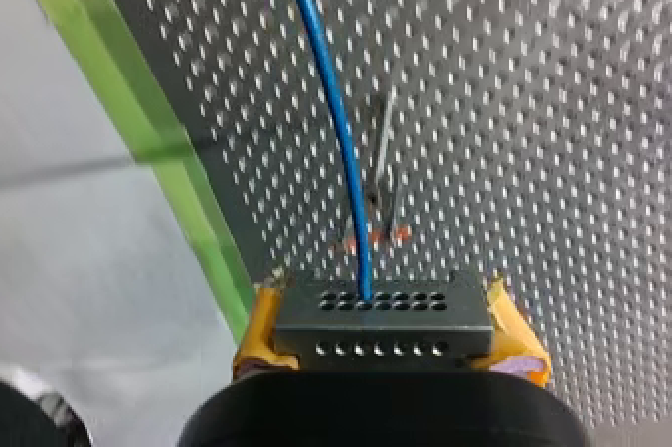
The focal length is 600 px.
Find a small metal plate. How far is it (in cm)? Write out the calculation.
Pixel: (422, 328)
Edge pixels: (277, 320), (490, 320)
Apparent span = 490 − 277 = 213 px
Actual span ≈ 4.1 cm
Distance = focal length × actual span / apparent span = 600 × 4.1 / 213 = 11.5 cm
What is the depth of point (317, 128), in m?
0.44
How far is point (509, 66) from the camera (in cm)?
40.2
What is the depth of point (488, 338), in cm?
11.1
